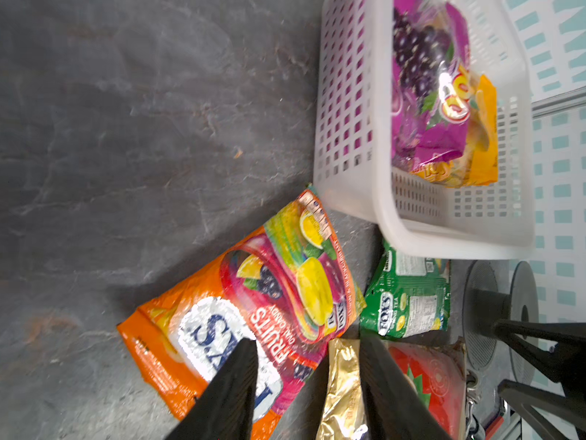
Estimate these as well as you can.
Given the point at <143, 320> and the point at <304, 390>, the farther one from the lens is the point at <304, 390>.
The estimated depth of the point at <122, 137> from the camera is 15.1 centimetres.
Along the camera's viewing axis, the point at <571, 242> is 55.4 centimetres out.
